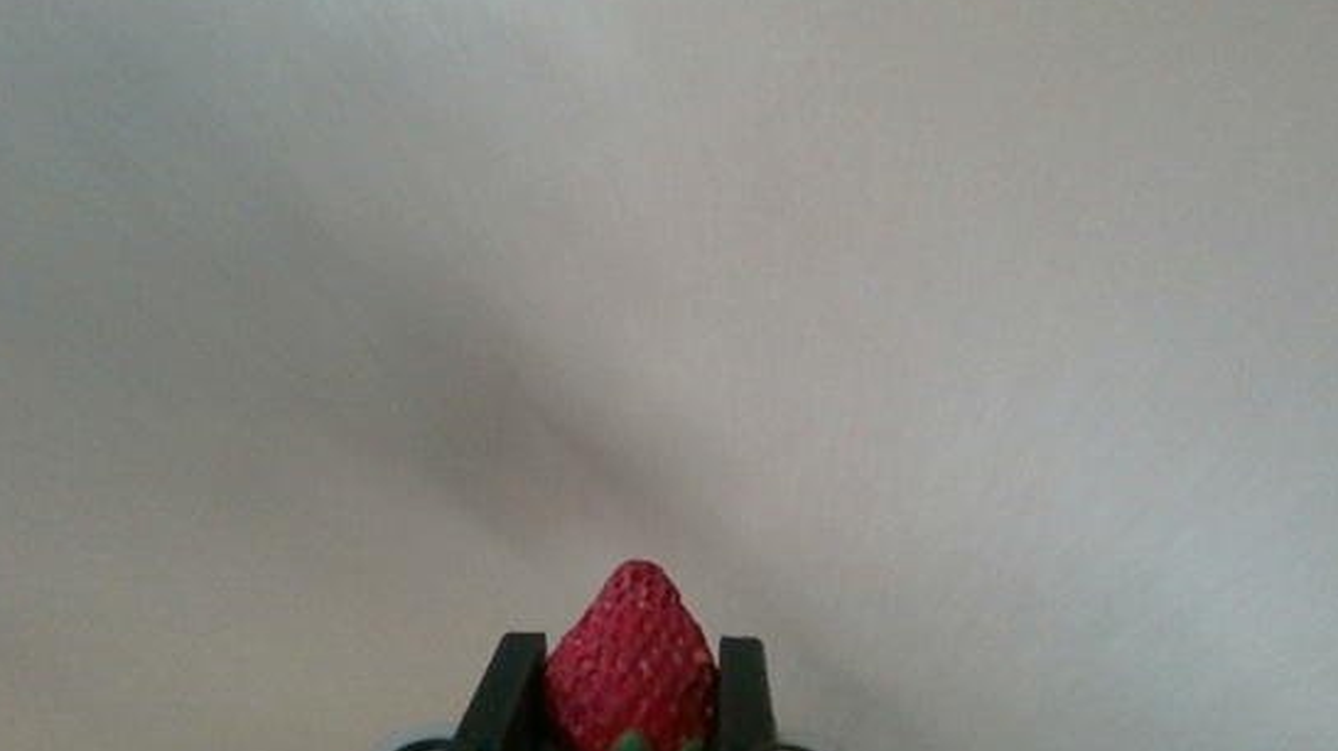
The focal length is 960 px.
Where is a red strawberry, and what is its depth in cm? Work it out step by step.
Location: (629, 673)
Endpoints: (543, 688), (718, 688)
Span in pixels = 718 − 543 = 175 px
True span ≈ 2.6 cm
Distance = focal length × true span / span in pixels = 960 × 2.6 / 175 = 14.3 cm
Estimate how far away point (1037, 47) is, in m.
0.222
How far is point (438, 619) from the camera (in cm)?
23.8
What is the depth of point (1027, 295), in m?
0.226
